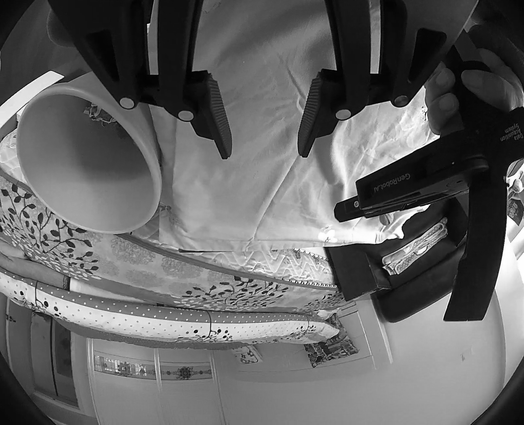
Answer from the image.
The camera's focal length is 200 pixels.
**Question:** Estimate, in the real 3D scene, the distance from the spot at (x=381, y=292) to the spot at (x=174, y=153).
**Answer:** It comes to 145.8 cm.

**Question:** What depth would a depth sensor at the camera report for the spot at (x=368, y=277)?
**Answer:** 81.4 cm from the camera.

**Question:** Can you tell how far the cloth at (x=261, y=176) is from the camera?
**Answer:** It's about 25.8 cm away.

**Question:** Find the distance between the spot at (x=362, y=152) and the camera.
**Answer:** About 24.6 cm.

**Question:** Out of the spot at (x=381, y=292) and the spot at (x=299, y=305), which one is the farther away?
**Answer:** The spot at (x=381, y=292).

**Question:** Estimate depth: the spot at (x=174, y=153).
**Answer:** About 19.3 cm from the camera.

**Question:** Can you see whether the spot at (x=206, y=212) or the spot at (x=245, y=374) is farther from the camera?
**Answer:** The spot at (x=245, y=374) is the farther one.

